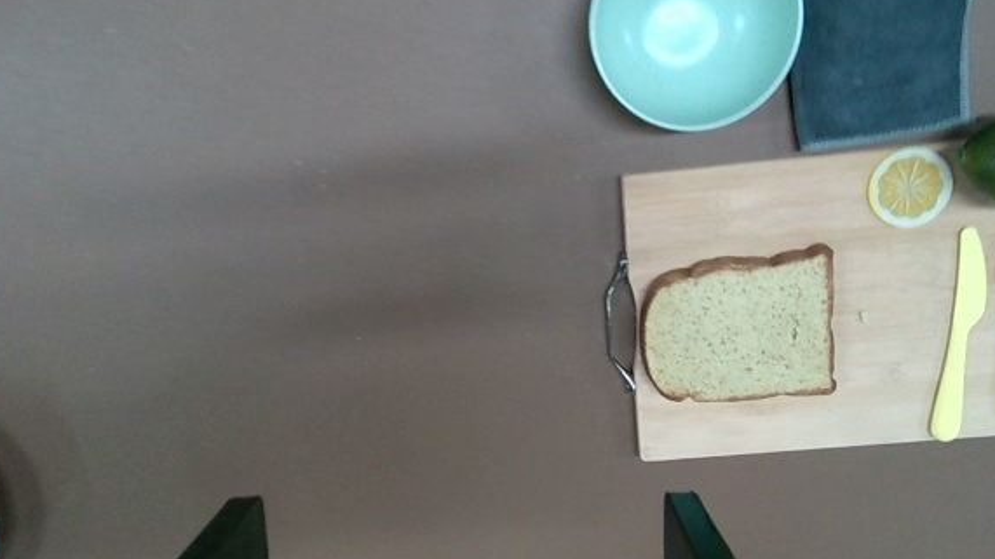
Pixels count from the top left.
<question>For a straight-on approach to the wooden cutting board at 769,208, what lateral and vertical repositioning does the gripper need first?
Options: 8.0 in left, 2.3 in down | 8.0 in right, 2.3 in down | 8.0 in right, 2.3 in up | 8.0 in left, 2.3 in up</question>
<answer>8.0 in right, 2.3 in up</answer>
<question>Compute the distance from the fingertips to the slice at 737,326.
Options: 10.3 in | 15.3 in | 6.9 in</question>
<answer>15.3 in</answer>
<question>Along the direction of approach, how far does the wooden cutting board at 769,208 lie ahead of the tips?
Options: 63.9 in | 29.2 in | 13.3 in | 6.1 in</question>
<answer>13.3 in</answer>
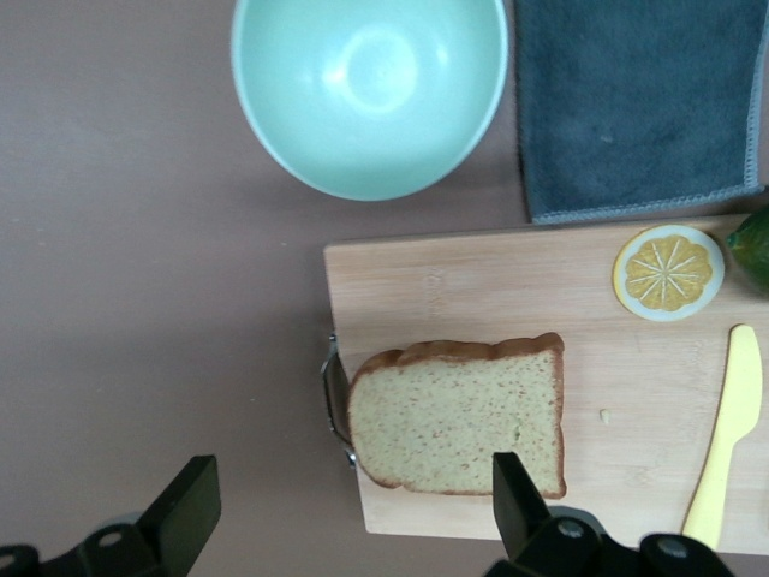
<question>For a straight-on approach to the wooden cutting board at 493,287, what lateral and vertical repositioning does the gripper need first?
Options: 3.1 in left, 1.8 in down | 3.1 in right, 1.8 in down | 3.1 in left, 1.8 in up | 3.1 in right, 1.8 in up</question>
<answer>3.1 in right, 1.8 in up</answer>
<question>Compute the distance from the fingertips to the slice at 439,405.
Options: 5.9 in | 11.7 in</question>
<answer>5.9 in</answer>
<question>Along the direction of approach, how far does the wooden cutting board at 493,287 lie ahead of the tips?
Options: 5.3 in | 2.7 in | 10.4 in</question>
<answer>5.3 in</answer>
